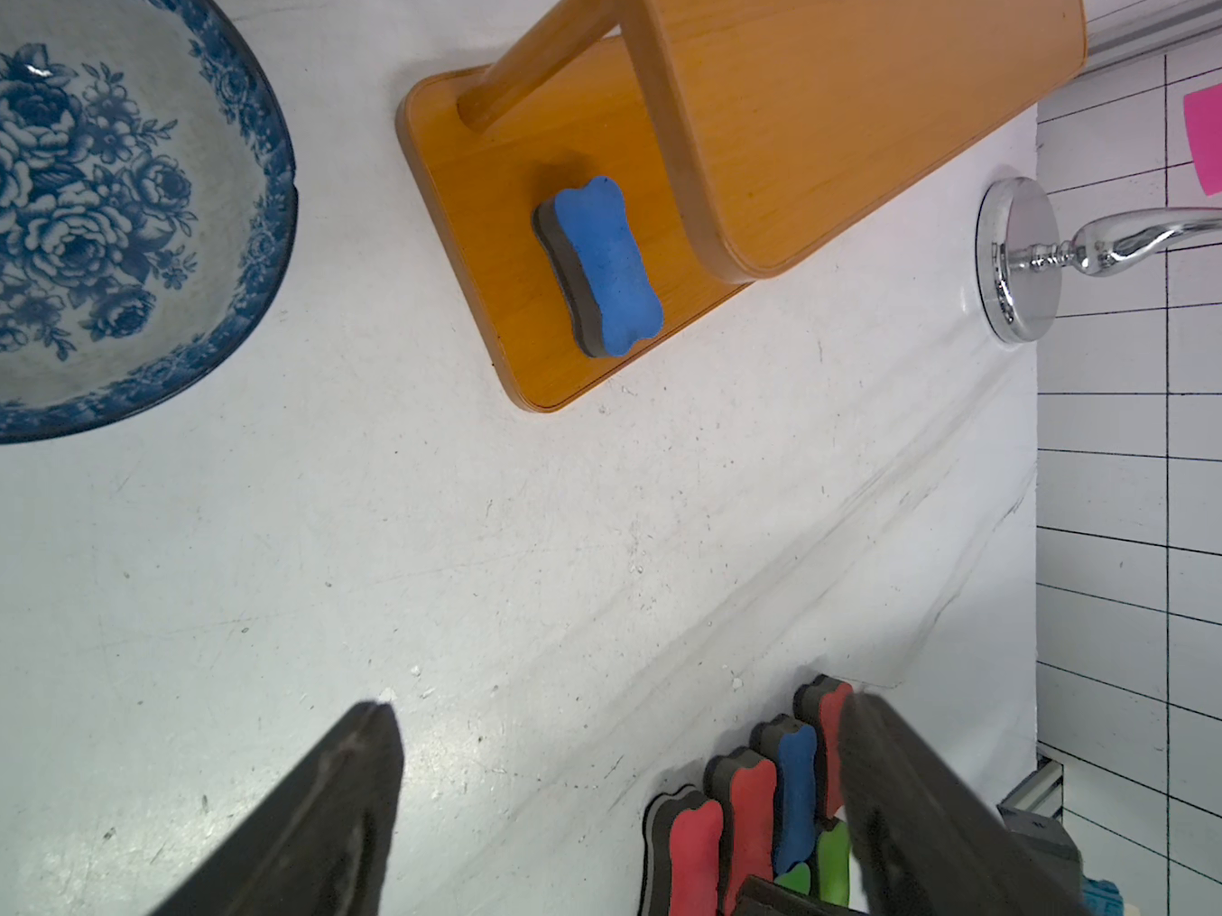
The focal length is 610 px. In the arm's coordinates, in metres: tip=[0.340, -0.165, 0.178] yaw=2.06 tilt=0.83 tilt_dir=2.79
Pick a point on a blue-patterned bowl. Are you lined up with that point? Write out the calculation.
Blue-patterned bowl: pixel (3, 158)
Where the gripper would land if it went straight down: (325, 543)
Gap right in the image: about -0.086 m
Gap up in the image: about 0.110 m
Image right, in the arm's axes = (cos(yaw), sin(yaw)) = (cos(2.06), sin(2.06)) = (-0.470, 0.883)
Image up, in the arm's axes = (-sin(yaw), cos(yaw)) = (-0.883, -0.470)
Move = gap right * image right + gap up * image up = -0.086 * (-0.470, 0.883) + 0.110 * (-0.883, -0.470) = (-0.057, -0.128) m
Goal = tip + move = (0.340, -0.165) + (-0.057, -0.128) = (0.283, -0.293) m
Distance to move = sqrt((-0.057)^2 + (-0.128)^2) = 0.140 m
Lined up (within 0.02 m)? 0.140 >= 0.02, so no
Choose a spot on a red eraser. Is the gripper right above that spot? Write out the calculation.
Red eraser: pixel (820, 699)
Where the gripper would land if it went straight down: (325, 543)
Gap right in the image: about 0.278 m
Gap up in the image: about -0.122 m
Image right, in the arm's axes = (cos(yaw), sin(yaw)) = (cos(2.06), sin(2.06)) = (-0.470, 0.883)
Image up, in the arm's axes = (-sin(yaw), cos(yaw)) = (-0.883, -0.470)
Move = gap right * image right + gap up * image up = 0.278 * (-0.470, 0.883) + (-0.122) * (-0.883, -0.470) = (-0.023, 0.303) m
Goal = tip + move = (0.340, -0.165) + (-0.023, 0.303) = (0.317, 0.138) m
Distance to move = sqrt((-0.023)^2 + 0.303^2) = 0.304 m
Lined up (within 0.02 m)? 0.304 >= 0.02, so no
